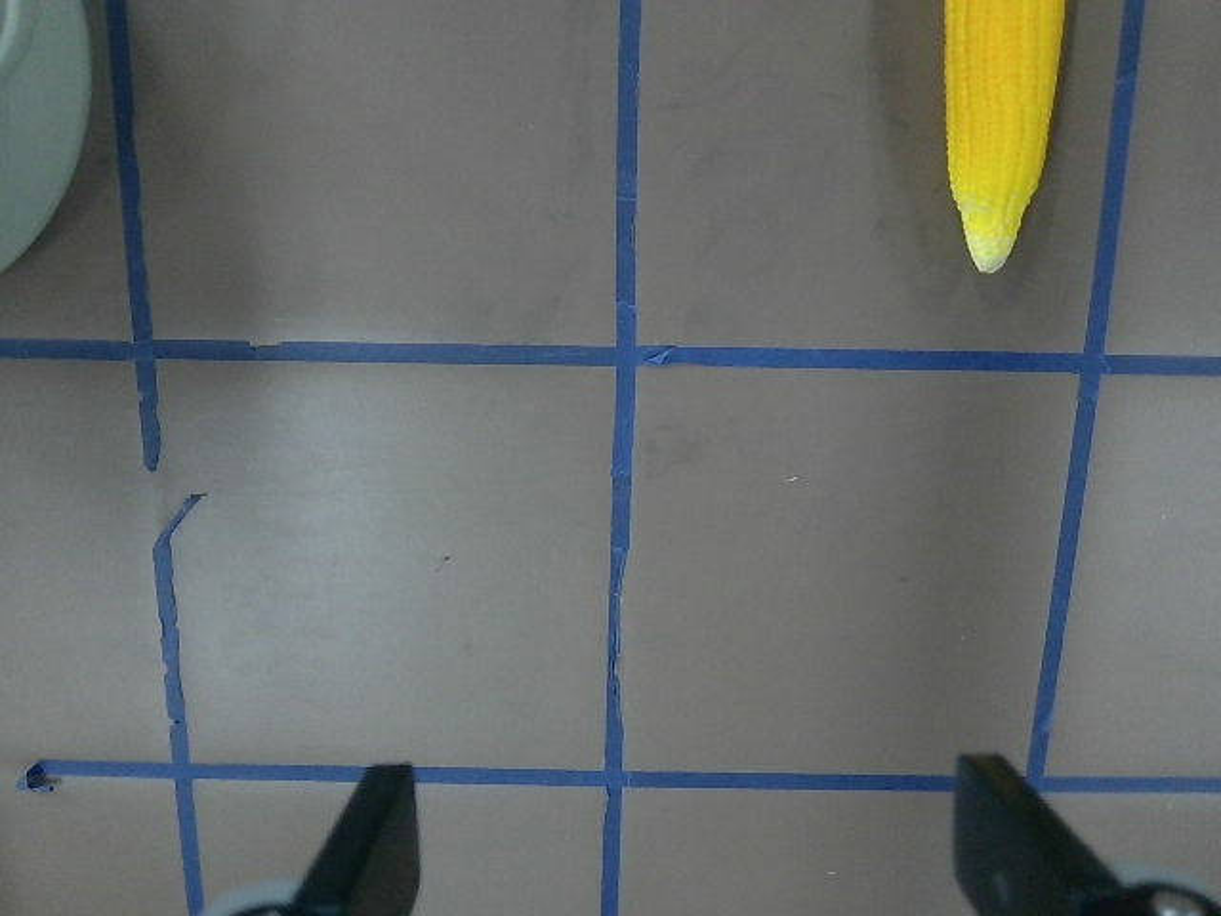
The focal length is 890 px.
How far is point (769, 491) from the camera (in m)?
0.464
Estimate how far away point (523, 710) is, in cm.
49.2
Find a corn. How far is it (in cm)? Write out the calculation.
Pixel: (1002, 42)
Edges: (947, 136), (1046, 136)
Size in pixels = 1046 - 947 = 99 px
True size ≈ 4.2 cm
Depth = focal length × true size / size in pixels = 890 × 4.2 / 99 = 37.8 cm
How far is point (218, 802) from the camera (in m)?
0.506
